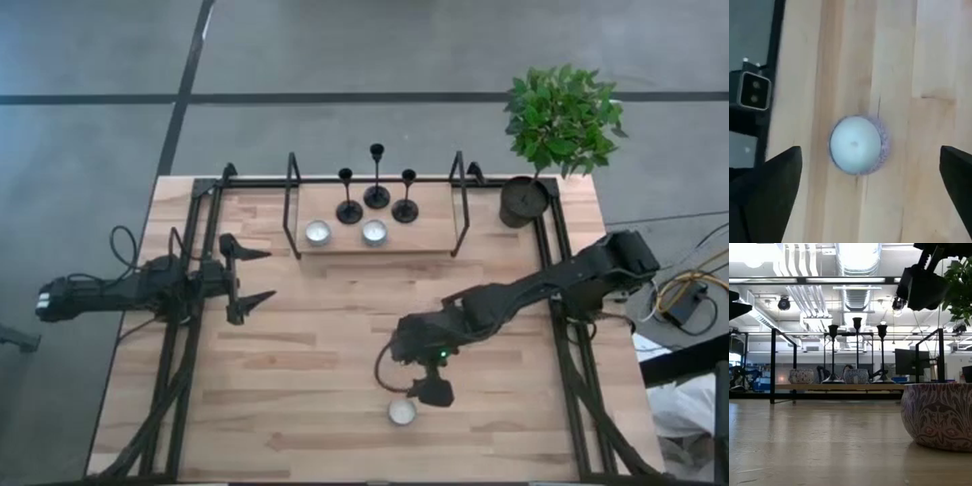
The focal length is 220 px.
(1) Robot, how far forward along the tool axis is the patterned candle jar seen at (857,144) from your fingertips?
Solution: 98 mm in the pointing direction.
(2) Is the gripper's aim off the patterned candle jar seen at (857,144) by no more than 19 mm? Reply YES or NO.
Solution: NO.
